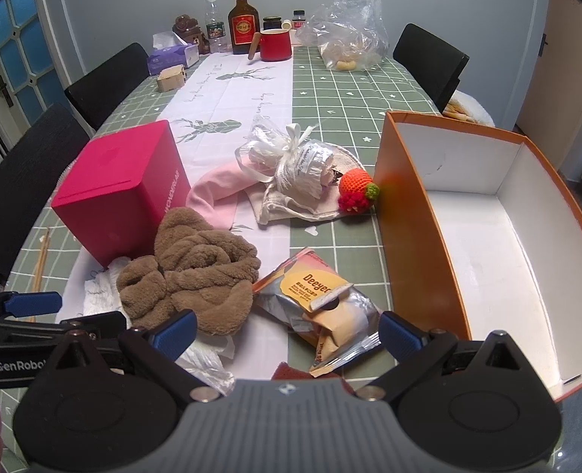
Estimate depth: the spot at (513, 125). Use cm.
109.4 cm.
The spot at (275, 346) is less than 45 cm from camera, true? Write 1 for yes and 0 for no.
1
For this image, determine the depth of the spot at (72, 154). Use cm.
48.2 cm.
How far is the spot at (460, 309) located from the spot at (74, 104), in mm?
852 mm.
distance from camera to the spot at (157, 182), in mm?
245 mm.
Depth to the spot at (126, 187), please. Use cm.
20.7 cm.
